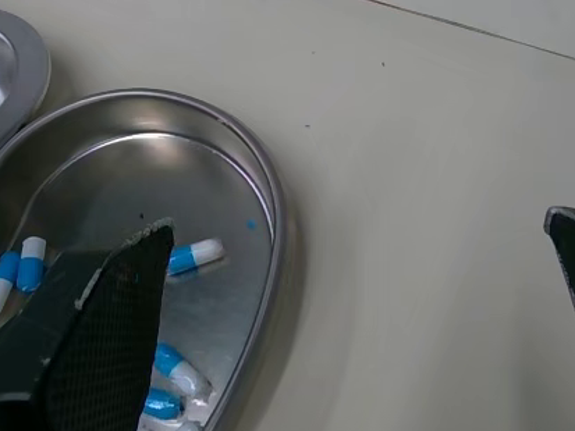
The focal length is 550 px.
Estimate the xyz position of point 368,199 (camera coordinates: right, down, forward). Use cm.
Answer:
(2.9, -0.6, 19.3)

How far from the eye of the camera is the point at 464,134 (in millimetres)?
209

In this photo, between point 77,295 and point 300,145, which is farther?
point 300,145

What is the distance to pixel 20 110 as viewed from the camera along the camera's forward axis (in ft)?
0.66

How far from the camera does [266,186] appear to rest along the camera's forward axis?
0.599 ft

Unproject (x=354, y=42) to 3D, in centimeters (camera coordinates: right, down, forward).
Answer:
(3.0, -7.7, 23.8)

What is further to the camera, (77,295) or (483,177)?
(483,177)

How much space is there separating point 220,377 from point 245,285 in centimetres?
2.9

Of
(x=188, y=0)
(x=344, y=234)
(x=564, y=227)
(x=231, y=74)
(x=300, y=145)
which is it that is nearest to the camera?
(x=564, y=227)

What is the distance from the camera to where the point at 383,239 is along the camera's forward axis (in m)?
0.18

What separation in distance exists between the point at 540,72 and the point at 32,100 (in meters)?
0.20

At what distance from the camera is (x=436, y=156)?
0.20 meters

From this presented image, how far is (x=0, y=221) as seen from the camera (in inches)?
7.51

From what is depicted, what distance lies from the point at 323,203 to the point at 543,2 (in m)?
0.16

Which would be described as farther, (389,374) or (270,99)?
(270,99)

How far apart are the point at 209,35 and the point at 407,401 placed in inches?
6.88

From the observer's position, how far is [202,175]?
0.20 meters

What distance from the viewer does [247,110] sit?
218 mm

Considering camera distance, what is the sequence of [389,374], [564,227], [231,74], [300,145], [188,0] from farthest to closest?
[188,0] → [231,74] → [300,145] → [389,374] → [564,227]

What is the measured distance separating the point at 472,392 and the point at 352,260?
2.14 inches

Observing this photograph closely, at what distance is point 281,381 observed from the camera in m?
0.16

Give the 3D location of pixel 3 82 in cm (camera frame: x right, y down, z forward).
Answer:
(-11.8, -5.5, 22.7)
